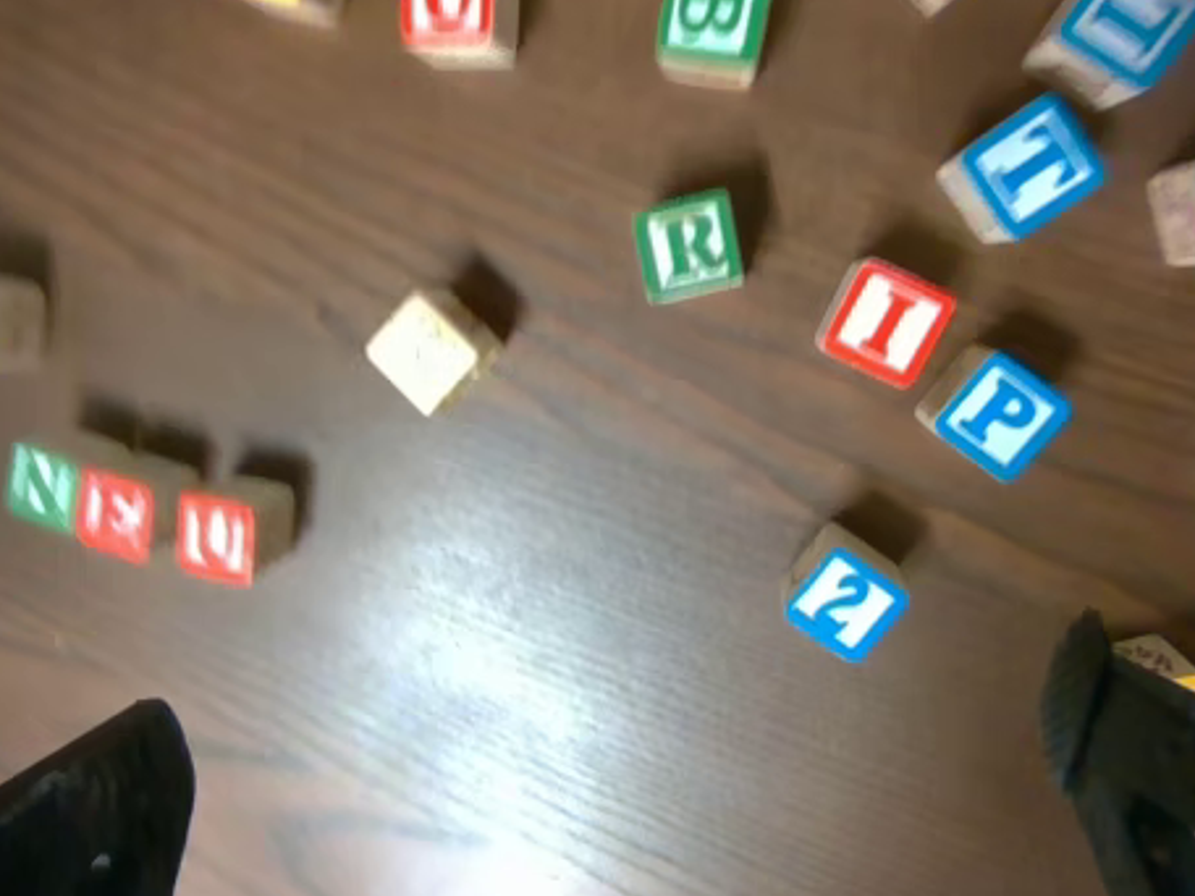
If the yellow-faced cube at [433, 349] were picked up and set down at the green-faced cube at [685, 231], it would have traveled across the image to the right.
direction to move the yellow-faced cube at [433, 349] to reach the red-lettered cube at [889, 315], left or right: right
